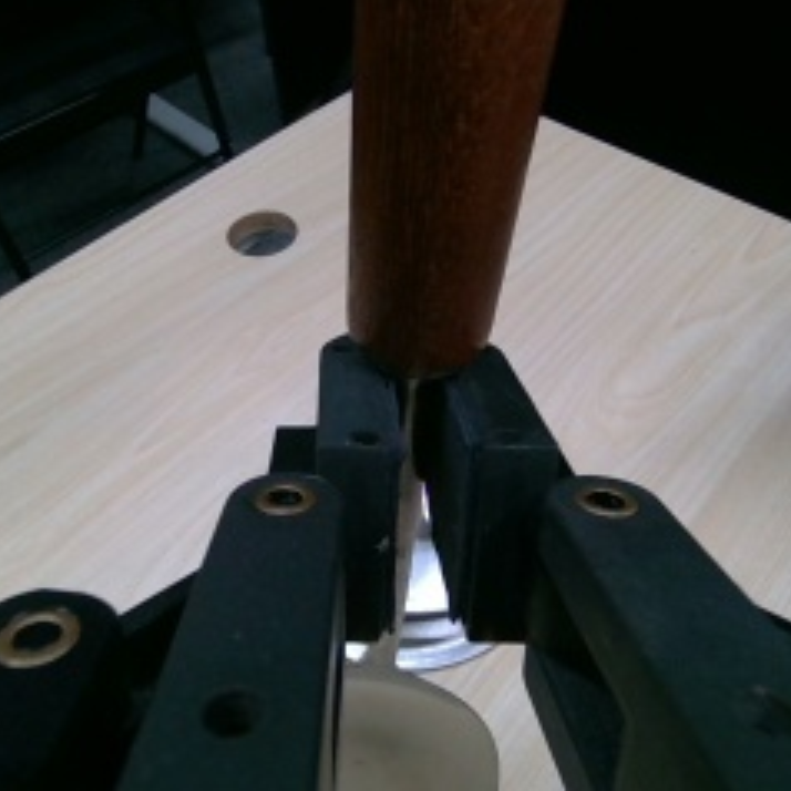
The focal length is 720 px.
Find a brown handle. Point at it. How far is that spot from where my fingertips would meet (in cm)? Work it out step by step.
Where the fingertips would meet: pixel (424, 433), depth ≈ 11.2 cm
Brown handle: pixel (453, 51), depth ≈ 6.6 cm
Forward = object depth − fingertip depth = 6.6 − 11.2 = -4.6 cm
Right of the fingertips ≈ -0.2 cm
Down from the fingertips ≈ -3.8 cm
Distance = √(forward² + right² + down²) = √((-4.6)² + (-0.2)² + (-3.8)²) = 6.0 cm
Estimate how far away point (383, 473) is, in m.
0.080
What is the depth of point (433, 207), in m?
0.078
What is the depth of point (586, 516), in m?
0.073
